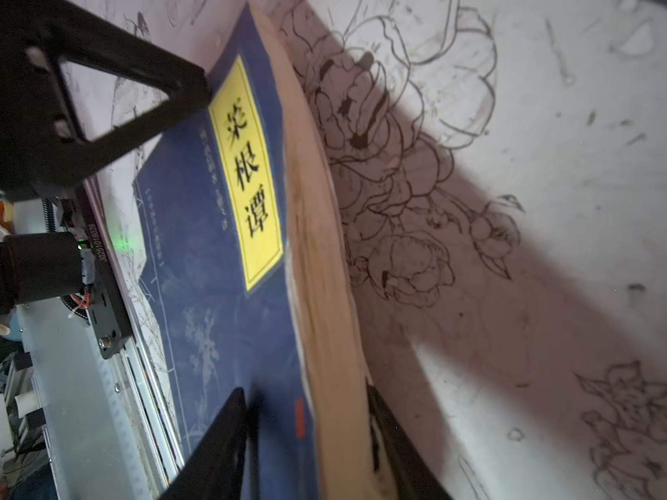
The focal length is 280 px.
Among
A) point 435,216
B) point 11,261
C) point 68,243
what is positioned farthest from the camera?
point 68,243

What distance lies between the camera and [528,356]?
0.10m

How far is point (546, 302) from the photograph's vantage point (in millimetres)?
96

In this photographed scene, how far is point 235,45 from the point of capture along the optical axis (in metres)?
0.11

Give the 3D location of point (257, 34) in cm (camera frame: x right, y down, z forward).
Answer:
(-2.8, -7.4, 9.9)

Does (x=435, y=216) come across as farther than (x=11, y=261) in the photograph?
No

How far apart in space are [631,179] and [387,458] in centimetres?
9.4

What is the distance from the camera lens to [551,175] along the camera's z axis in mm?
91

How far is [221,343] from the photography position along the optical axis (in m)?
0.12

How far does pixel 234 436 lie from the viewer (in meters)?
0.08

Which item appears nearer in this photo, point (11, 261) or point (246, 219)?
point (246, 219)

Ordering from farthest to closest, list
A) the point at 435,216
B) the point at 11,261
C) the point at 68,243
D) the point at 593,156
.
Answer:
the point at 68,243 → the point at 11,261 → the point at 435,216 → the point at 593,156

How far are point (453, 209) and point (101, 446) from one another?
18.81 inches

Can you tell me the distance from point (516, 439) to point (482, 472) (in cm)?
1.9

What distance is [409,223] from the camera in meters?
0.11

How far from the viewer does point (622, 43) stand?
3.20 inches

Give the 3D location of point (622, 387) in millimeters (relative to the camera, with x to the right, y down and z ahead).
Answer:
(80, 36, 90)

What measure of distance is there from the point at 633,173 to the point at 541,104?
0.03 m

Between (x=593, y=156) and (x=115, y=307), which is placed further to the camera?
(x=115, y=307)

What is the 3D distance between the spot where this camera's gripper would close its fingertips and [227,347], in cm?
4.2

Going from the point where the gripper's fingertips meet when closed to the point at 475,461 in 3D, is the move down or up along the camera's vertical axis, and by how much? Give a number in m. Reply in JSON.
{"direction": "down", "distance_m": 0.024}

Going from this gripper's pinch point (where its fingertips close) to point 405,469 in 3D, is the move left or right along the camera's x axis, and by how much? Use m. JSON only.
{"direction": "right", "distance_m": 0.028}

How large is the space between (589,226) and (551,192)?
13 mm

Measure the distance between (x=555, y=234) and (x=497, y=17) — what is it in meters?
0.07

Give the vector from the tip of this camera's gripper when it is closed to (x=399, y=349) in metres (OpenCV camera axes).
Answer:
(0.039, -0.010, 0.026)

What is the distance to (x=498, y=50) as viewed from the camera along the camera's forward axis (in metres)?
0.09

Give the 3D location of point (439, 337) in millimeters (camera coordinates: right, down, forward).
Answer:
(39, 31, 112)
